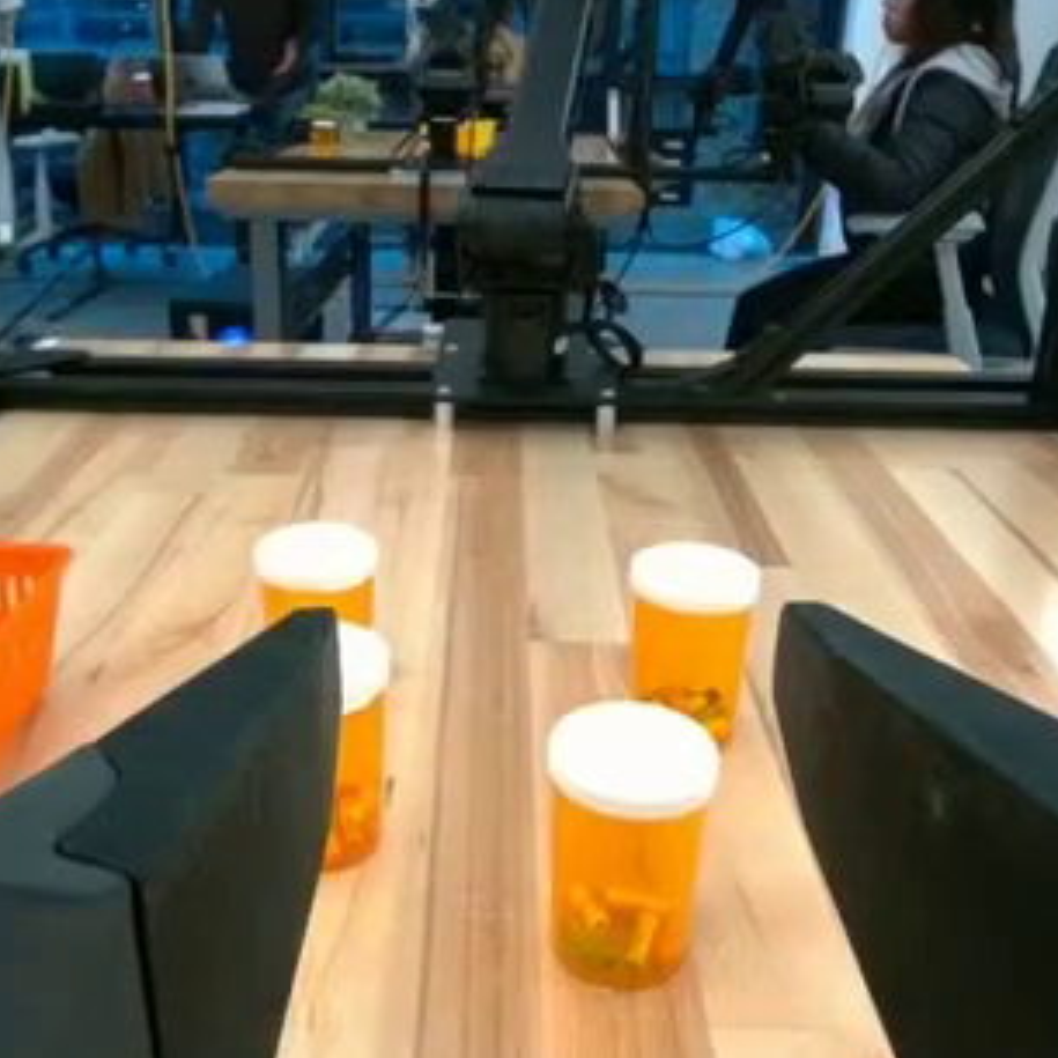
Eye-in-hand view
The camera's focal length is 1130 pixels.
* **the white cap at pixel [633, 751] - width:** 44 millimetres
